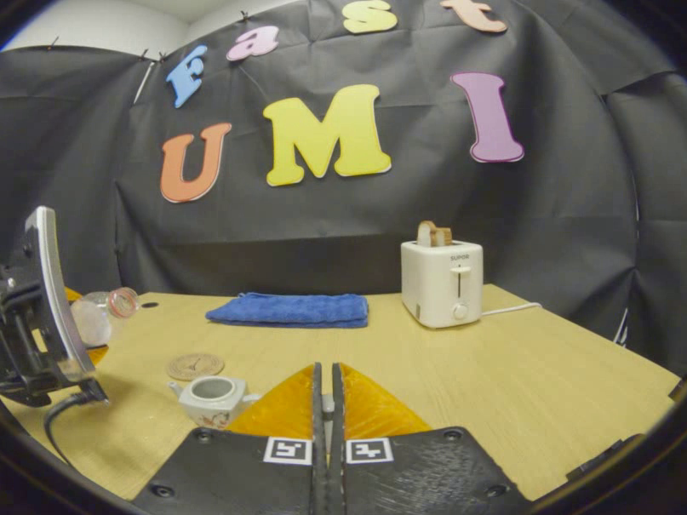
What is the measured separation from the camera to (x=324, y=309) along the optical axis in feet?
1.85

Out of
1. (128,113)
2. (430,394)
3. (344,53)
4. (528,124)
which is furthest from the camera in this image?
(128,113)

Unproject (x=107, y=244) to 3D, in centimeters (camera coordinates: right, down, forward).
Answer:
(-99.3, -4.6, 82.6)

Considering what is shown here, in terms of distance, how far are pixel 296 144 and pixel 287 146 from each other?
0.102ft

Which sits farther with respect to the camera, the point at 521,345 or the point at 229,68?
the point at 229,68

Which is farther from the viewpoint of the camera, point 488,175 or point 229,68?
point 229,68

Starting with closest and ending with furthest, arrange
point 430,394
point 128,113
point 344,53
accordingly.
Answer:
point 430,394, point 344,53, point 128,113

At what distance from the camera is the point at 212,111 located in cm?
78.7

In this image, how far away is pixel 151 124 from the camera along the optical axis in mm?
833

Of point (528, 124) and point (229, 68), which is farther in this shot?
point (229, 68)

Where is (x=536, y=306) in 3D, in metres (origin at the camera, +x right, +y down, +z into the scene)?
(0.434, 0.130, 0.489)

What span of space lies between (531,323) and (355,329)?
35.3 centimetres

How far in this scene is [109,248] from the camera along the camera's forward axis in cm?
83.6

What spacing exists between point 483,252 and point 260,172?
2.261 ft

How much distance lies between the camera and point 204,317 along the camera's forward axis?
0.59 metres

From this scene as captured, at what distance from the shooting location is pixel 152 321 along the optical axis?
54.1 centimetres

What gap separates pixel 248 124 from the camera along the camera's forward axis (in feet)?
2.48

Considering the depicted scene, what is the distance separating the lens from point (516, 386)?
0.25m

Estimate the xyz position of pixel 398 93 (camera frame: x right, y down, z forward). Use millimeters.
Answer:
(162, -518, 622)

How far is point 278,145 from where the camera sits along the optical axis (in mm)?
735

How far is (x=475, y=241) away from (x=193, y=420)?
0.71 metres

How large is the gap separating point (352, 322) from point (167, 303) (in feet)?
1.92

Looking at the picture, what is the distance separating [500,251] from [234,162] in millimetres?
846
